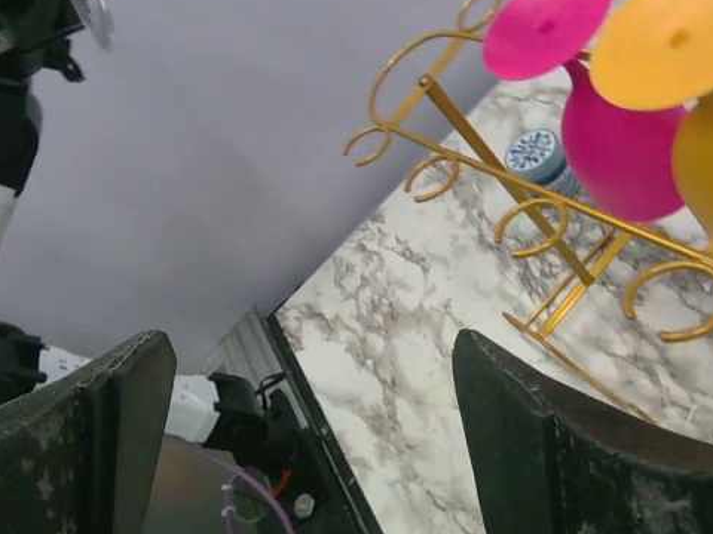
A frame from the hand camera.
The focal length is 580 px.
[request] Distance of the spot at pixel (176, 318) from the lens?
[reply] 0.937 m
[request] Please report the distance between the lens and the spot at pixel (548, 327).
[reply] 0.590 m
[request] what is distance between the spot at pixel (548, 327) and the spot at pixel (670, 175)
[reply] 0.245 m
[request] Who's farther from the camera here, the spot at pixel (470, 484) or the spot at pixel (670, 175)?
[reply] the spot at pixel (470, 484)
[request] Which is nearest the camera out of the spot at pixel (386, 361) and the spot at pixel (707, 135)?
[reply] the spot at pixel (707, 135)
